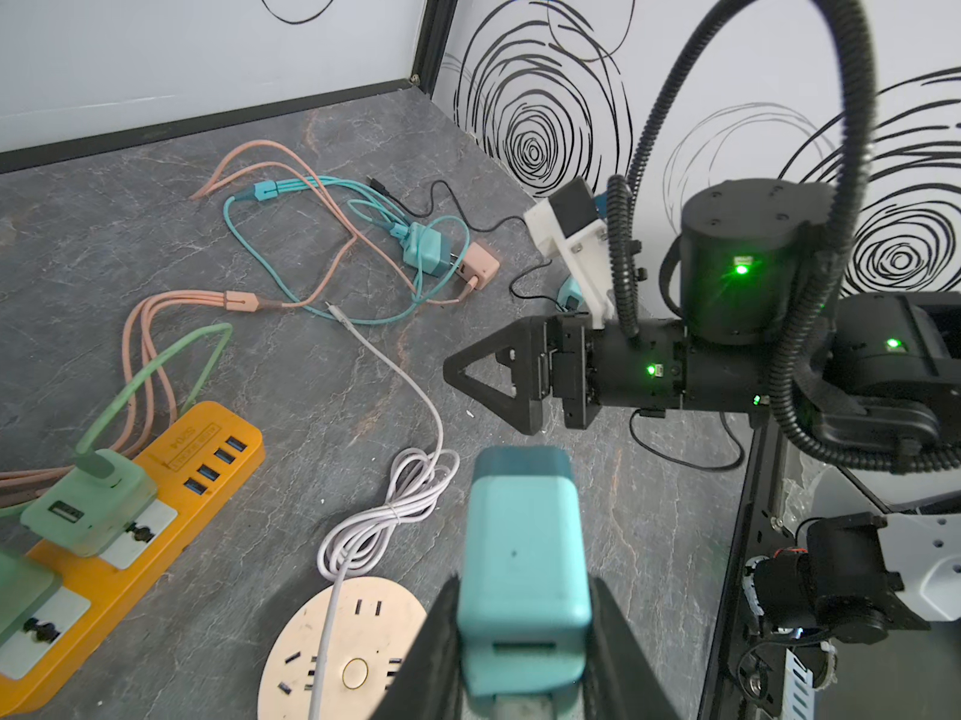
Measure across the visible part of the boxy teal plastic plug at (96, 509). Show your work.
Physical span: about 3.7 cm
Opposite edges: (64, 477), (120, 533)
Span in the image = sqrt((120 - 64)^2 + (533 - 477)^2) = 79 px
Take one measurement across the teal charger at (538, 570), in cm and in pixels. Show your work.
Physical span: about 2.5 cm
Opposite edges: (463, 572), (586, 570)
Span in the image = sqrt((586 - 463)^2 + (572 - 570)^2) = 123 px
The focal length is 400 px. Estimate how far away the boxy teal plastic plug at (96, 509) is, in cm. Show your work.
Depth = focal length * physical span / span in the image = 400 * 3.7 / 79 = 18.7 cm
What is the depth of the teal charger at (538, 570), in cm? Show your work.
Depth = focal length * physical span / span in the image = 400 * 2.5 / 123 = 8.1 cm
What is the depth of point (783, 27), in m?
0.428
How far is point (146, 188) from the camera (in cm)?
35.5
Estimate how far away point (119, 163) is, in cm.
35.6
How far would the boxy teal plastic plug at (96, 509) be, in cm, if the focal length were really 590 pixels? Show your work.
Depth = focal length * physical span / span in the image = 590 * 3.7 / 79 = 27.6 cm
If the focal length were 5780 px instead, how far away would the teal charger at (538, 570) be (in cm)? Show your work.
Depth = focal length * physical span / span in the image = 5780 * 2.5 / 123 = 117.5 cm
